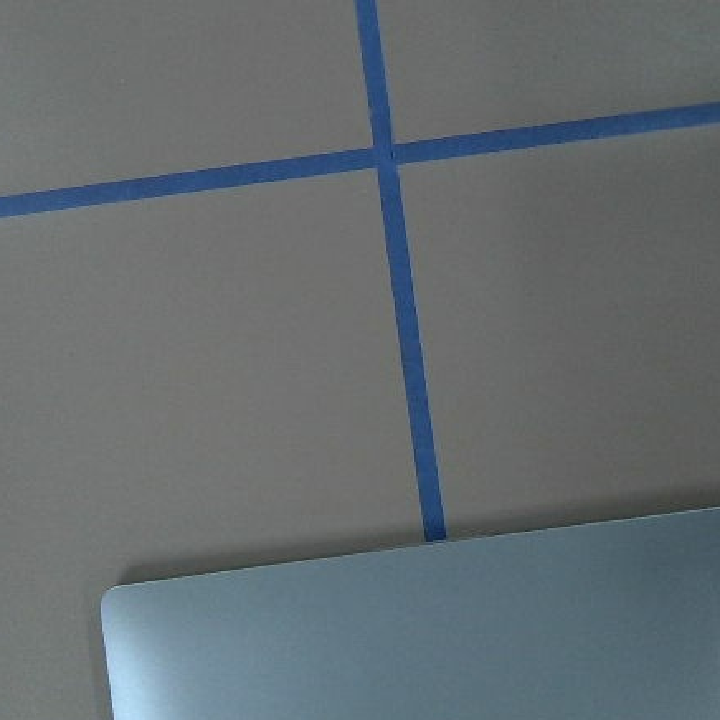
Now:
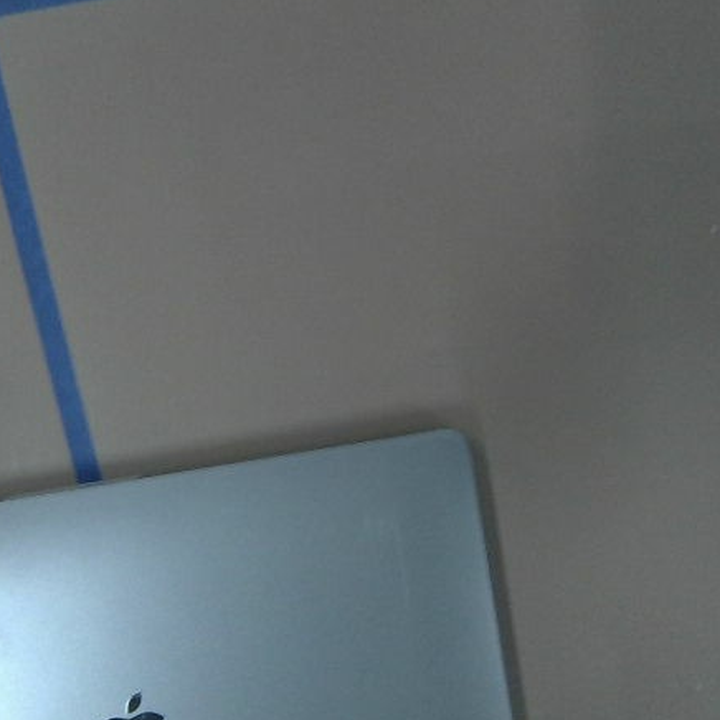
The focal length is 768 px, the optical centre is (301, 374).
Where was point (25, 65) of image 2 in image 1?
[420, 200]
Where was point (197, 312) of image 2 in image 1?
[540, 396]
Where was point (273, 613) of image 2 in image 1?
[599, 668]
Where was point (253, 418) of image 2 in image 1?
[582, 488]
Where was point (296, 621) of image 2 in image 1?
[620, 678]
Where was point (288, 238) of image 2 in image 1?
[617, 340]
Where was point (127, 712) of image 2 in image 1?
out of view
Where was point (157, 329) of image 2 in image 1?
[506, 408]
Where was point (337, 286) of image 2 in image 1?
[656, 380]
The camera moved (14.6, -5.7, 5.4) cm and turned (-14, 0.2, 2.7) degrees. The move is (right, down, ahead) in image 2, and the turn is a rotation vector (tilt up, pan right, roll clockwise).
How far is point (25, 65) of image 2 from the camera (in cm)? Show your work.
Same point in image 1: (420, 200)
Lens distortion: small
With the camera's turn undone = (420, 200) rotated by (14, -0.2, -2.7) degrees = (414, -19)
Parallax in x = 414 - 25 = 389 px
Pixels from centre = 414 - 301 = 113 px
Depth = (focal length · move right - pixels from centre · move ahead) / parallax = (768 · 14.6 - 113 · 5.4) / 389 = (11212.8 - 610.2) / 389 = 10602.6 / 389 = 27.3 cm
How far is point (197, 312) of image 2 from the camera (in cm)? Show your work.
Same point in image 1: (540, 396)
Lens distortion: small
With the camera's turn undone = (540, 396) rotated by (14, -0.2, -2.7) degrees = (539, 194)
Parallax in x = 539 - 197 = 342 px
Pixels from centre = 539 - 301 = 238 px
Depth = (focal length · move right - pixels from centre · move ahead) / parallax = (768 · 14.6 - 238 · 5.4) / 342 = (11212.8 - 1285.2) / 342 = 9927.6 / 342 = 29.0 cm
